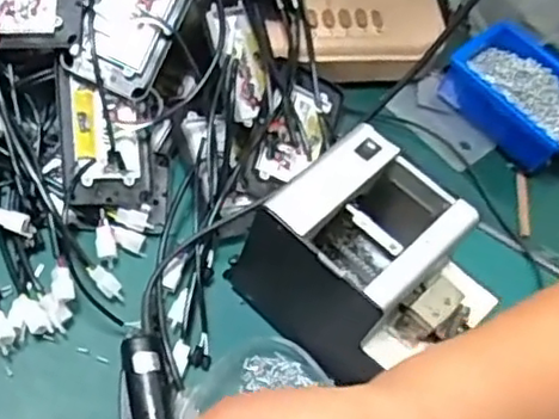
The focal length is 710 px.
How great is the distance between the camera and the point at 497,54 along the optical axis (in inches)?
34.01

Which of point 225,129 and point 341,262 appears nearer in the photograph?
point 341,262

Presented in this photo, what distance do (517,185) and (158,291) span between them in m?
0.417

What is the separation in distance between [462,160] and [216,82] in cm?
28.0

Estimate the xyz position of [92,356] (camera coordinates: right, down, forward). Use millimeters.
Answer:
(-167, 131, 610)

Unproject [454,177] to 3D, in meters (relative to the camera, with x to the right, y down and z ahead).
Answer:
(0.179, -0.030, 0.804)

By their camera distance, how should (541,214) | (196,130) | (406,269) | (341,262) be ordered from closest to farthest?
(406,269) < (341,262) < (196,130) < (541,214)

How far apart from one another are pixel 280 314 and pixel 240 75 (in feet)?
0.825

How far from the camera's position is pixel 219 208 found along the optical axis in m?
0.705

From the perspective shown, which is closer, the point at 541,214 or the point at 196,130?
the point at 196,130

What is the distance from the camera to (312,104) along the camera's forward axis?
768mm

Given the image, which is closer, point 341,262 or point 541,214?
point 341,262

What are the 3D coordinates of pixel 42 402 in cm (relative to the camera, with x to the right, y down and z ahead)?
(-20.6, 16.8, 58.1)

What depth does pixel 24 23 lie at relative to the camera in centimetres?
67.3

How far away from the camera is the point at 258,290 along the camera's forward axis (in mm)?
657

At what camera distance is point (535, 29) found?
0.933 meters

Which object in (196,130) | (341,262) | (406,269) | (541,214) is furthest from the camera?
(541,214)

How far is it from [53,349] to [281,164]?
0.291m

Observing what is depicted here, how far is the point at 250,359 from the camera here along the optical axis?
2.064ft

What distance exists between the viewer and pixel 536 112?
0.815 m

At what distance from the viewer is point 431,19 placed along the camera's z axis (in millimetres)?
868

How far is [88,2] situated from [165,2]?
0.240 ft

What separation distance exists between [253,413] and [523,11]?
80.1 centimetres
